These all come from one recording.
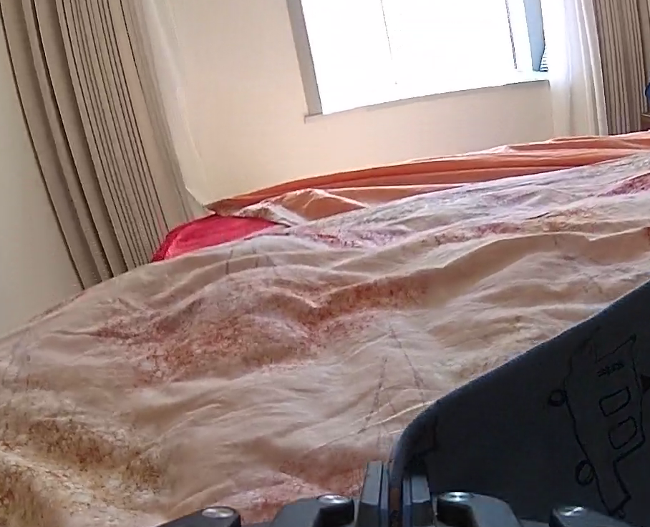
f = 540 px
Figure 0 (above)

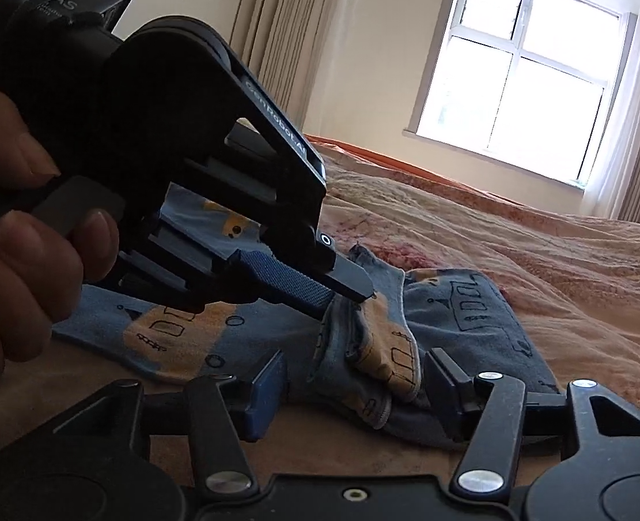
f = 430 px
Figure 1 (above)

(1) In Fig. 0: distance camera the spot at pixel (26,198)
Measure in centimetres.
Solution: 214 centimeters
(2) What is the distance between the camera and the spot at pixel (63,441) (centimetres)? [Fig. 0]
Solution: 33 centimeters
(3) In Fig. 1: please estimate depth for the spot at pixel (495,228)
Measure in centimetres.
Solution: 50 centimeters
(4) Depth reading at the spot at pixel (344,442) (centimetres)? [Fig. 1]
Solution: 16 centimeters
